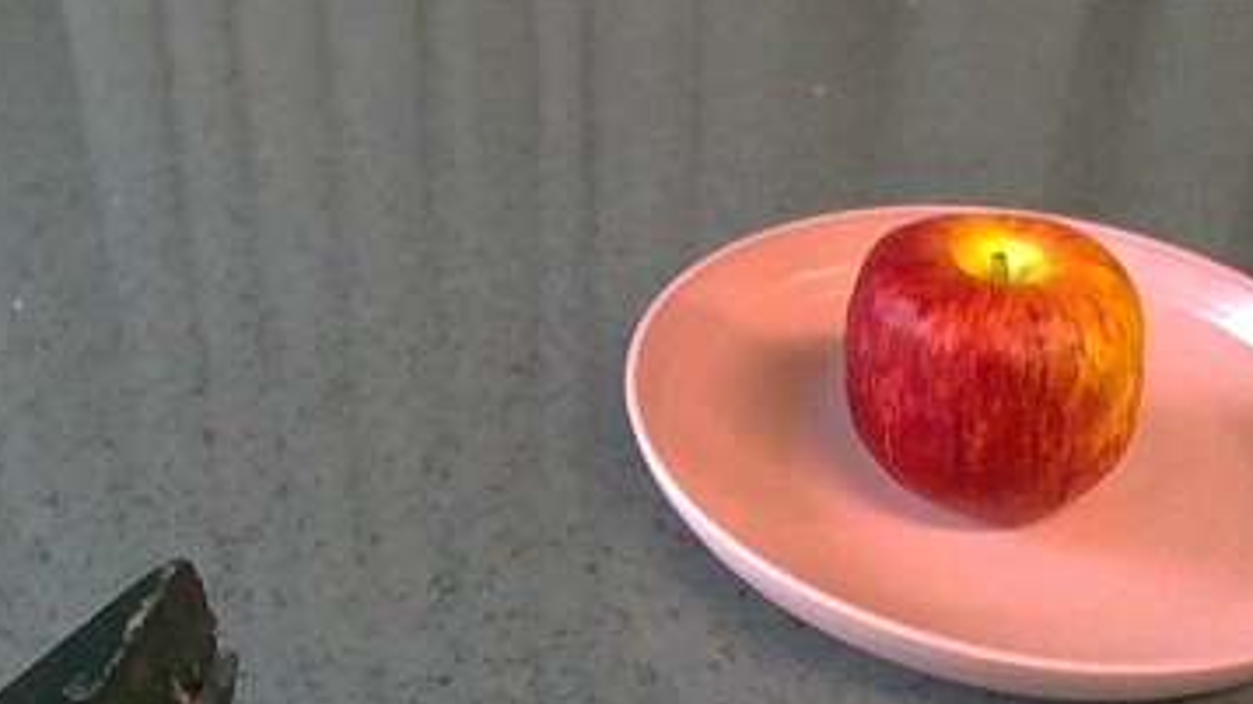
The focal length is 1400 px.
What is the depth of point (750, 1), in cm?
70.0
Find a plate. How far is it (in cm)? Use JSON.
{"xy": [1247, 537], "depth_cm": 33.4}
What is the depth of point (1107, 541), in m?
0.335
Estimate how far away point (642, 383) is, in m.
0.349
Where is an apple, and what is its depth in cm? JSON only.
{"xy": [995, 334], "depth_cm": 30.2}
